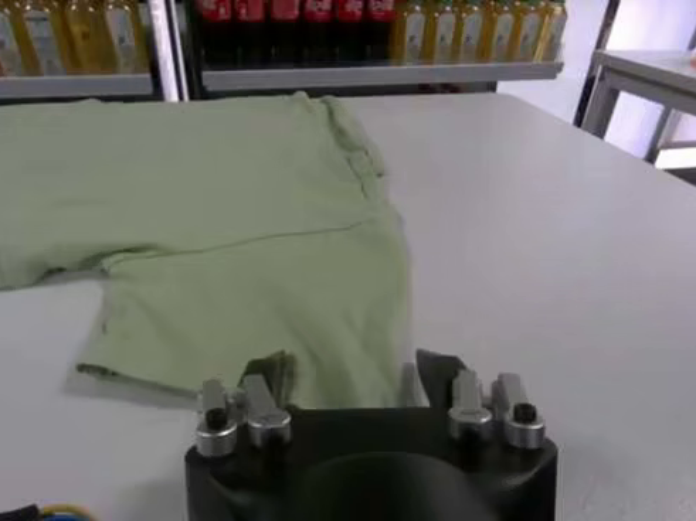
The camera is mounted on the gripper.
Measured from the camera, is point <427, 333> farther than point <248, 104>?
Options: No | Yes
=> No
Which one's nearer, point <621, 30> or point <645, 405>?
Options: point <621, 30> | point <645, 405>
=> point <645, 405>
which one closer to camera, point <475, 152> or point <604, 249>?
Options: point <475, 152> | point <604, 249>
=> point <604, 249>
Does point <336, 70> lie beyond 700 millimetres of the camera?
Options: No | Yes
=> Yes
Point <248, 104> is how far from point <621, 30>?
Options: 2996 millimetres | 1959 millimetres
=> 1959 millimetres
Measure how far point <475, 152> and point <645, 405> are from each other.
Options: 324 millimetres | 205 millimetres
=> 324 millimetres
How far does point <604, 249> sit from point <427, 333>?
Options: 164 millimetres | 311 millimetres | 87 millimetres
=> 164 millimetres
